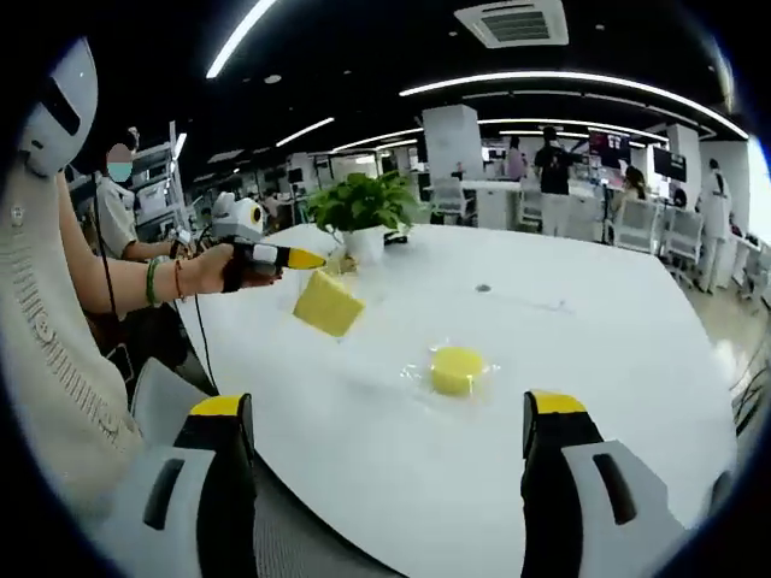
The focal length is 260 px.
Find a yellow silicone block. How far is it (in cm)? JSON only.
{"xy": [328, 307], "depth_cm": 35.4}
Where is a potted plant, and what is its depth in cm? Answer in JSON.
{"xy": [363, 205], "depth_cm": 78.2}
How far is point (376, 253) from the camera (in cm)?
90.8
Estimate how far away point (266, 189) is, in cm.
505.0
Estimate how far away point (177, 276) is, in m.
0.28
